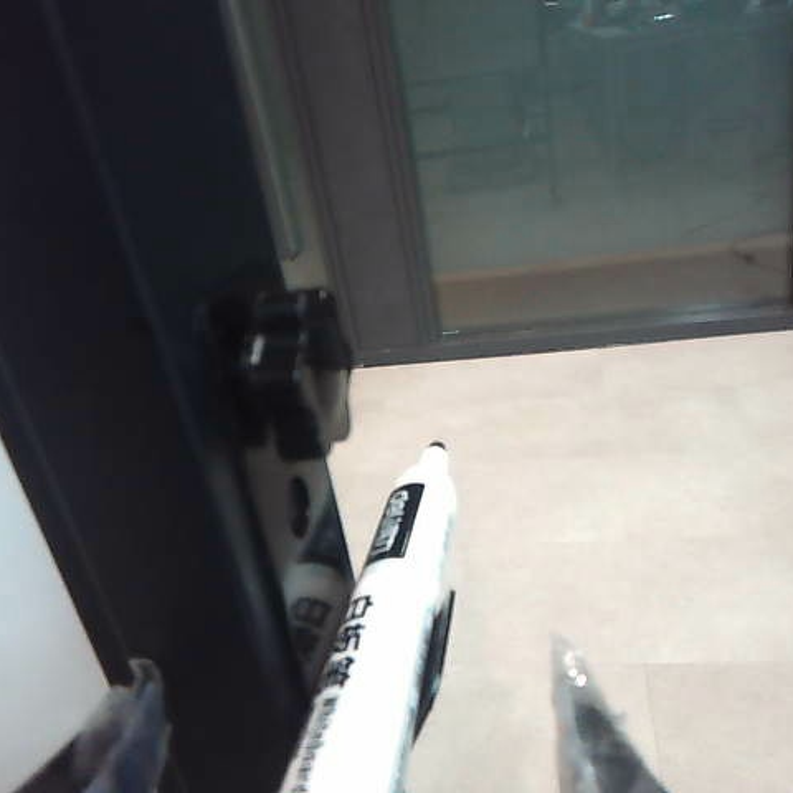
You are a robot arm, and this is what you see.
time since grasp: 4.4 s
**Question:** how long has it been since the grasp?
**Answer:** 4.4 seconds

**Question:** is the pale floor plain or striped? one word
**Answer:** plain

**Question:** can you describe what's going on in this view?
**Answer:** a white marker with black printing points up and away from the camera, between two gripper tips at the bottom edge. to its left is a dark upright frame with a black knob on it. behind are a pale floor and a dark-framed glass panel.

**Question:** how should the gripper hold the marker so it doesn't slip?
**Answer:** pinch it firmly around the barrel

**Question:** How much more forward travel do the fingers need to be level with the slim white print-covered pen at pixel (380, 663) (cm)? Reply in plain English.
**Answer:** The approach depth from the fingertips to the slim white print-covered pen at pixel (380, 663) is about 1.0 cm.

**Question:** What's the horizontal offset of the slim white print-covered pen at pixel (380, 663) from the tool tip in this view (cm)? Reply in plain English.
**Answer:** The lateral move that lines the hand up with the slim white print-covered pen at pixel (380, 663) is 0.2 cm right.

